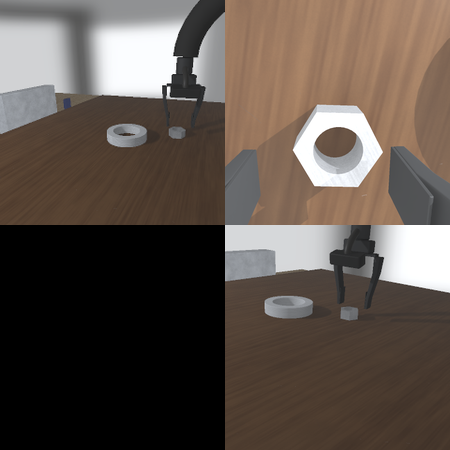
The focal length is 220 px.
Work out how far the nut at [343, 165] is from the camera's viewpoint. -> 120 mm
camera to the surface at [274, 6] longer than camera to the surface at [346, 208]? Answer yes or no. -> No
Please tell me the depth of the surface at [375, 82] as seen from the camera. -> 124 mm
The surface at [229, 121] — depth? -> 122 mm
